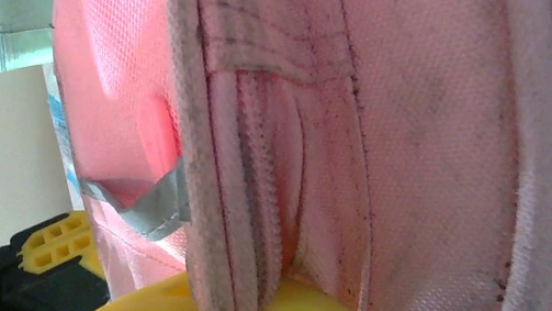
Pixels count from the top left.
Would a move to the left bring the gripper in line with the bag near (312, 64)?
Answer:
no
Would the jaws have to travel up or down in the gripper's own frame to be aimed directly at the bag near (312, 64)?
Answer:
up
